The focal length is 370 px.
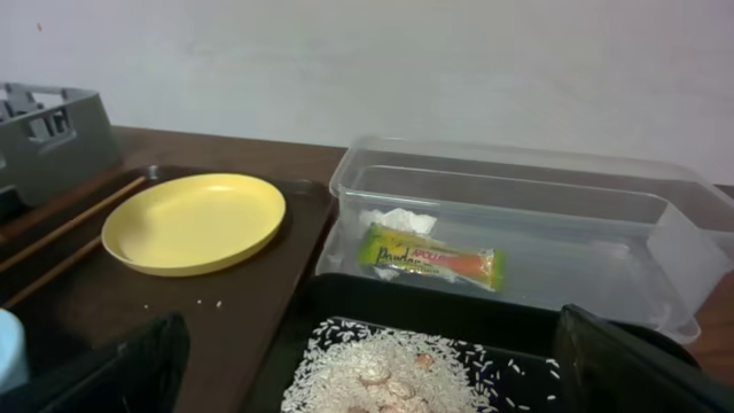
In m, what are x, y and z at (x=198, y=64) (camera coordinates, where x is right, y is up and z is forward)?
(-0.269, 0.229, 0.605)

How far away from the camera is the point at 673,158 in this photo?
0.535 m

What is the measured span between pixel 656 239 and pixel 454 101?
311mm

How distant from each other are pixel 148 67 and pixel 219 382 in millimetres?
575

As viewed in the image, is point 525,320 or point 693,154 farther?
point 693,154

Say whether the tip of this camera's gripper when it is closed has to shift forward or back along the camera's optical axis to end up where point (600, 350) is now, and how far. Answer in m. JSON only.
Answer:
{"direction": "back", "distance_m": 0.021}

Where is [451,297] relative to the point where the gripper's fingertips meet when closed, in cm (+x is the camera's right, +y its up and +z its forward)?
(6.7, -3.6, 18.8)

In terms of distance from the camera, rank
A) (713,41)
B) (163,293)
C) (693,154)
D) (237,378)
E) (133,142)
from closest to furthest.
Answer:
(237,378)
(163,293)
(713,41)
(693,154)
(133,142)

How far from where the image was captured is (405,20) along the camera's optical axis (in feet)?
1.687

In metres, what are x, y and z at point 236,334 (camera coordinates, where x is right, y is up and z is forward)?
(-0.099, -0.102, 0.291)

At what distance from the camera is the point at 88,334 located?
28.7 cm

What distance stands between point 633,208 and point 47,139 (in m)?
0.676

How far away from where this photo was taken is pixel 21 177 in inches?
17.04

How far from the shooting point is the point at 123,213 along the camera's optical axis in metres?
0.407

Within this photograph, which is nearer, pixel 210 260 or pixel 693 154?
pixel 210 260

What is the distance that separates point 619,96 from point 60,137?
2.454ft

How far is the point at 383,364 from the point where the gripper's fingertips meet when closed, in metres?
0.192

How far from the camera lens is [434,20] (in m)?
0.507

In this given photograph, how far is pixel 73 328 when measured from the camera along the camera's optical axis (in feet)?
0.959

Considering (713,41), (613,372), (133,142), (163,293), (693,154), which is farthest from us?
(133,142)

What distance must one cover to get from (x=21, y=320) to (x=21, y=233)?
0.506 ft

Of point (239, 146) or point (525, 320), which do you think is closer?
point (525, 320)

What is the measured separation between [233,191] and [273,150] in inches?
6.27

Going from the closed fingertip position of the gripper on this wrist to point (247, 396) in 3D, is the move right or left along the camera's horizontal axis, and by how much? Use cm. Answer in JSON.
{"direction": "left", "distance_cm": 7.3}

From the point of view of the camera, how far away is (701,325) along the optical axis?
0.313 meters

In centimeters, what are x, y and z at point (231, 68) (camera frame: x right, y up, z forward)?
(-21.3, 22.0, 59.6)

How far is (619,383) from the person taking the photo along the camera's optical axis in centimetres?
6.8
